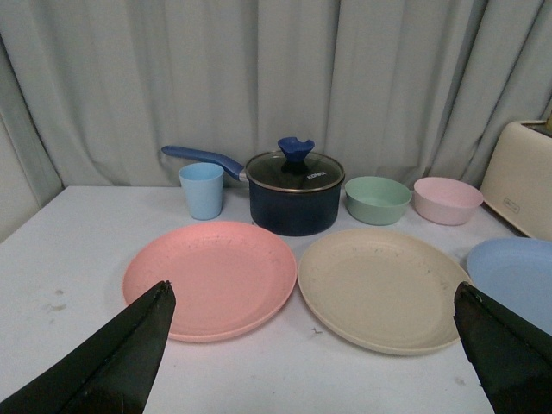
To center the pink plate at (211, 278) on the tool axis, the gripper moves 10 centimetres to the left and 25 centimetres down.
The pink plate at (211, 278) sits 48 centimetres from the camera.
